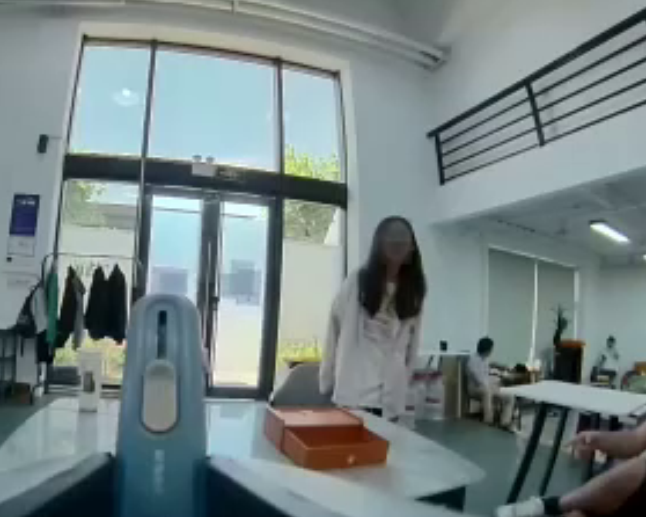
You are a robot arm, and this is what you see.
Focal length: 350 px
Prompt: Check whether the distance from the camera to the spot at <228, 198> exceeds 8.5 metres.
Response: No.

Prompt: Along the viewing direction, how far away is the spot at <186, 17>? Answer in metres.
Response: 3.60 metres.

Prompt: The spot at <121, 293> vs the spot at <464, 402>: is the first one nearer the camera?
Response: Yes.

Prompt: What is the direct line distance between the spot at <357, 107> and the spot at <137, 35>? Answer in metres.
Response: 2.83 metres.

